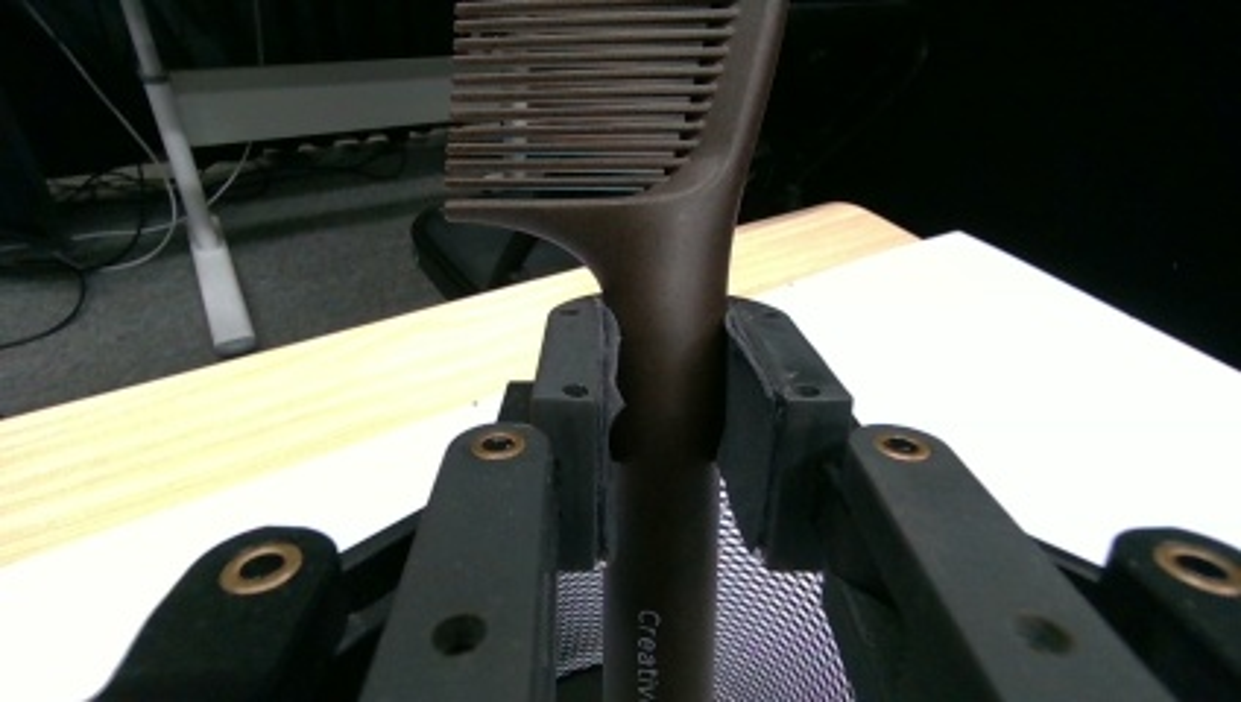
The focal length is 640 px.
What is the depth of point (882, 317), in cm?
36.7
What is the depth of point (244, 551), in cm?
6.2
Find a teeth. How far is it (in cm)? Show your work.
Location: (583, 86)
Edge pixels: (455, 96), (712, 96)
Size in the image = 712 - 455 = 257 px
Actual size ≈ 4.0 cm
Depth = focal length * actual size / size in the image = 640 * 4.0 / 257 = 10.0 cm
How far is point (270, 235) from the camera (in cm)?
148.4
